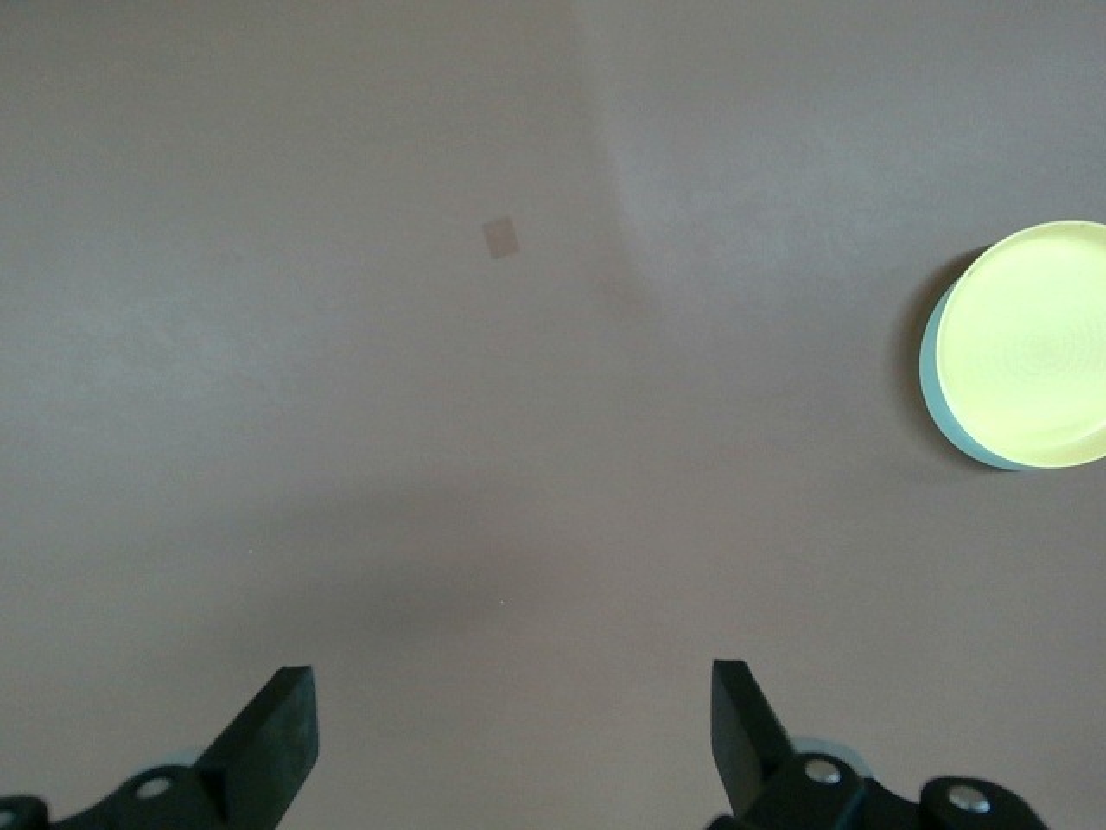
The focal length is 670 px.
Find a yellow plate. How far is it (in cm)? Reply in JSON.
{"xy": [1023, 320], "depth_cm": 52.8}
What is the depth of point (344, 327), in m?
0.552
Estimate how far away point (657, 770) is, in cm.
58.8
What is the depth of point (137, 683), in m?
0.596
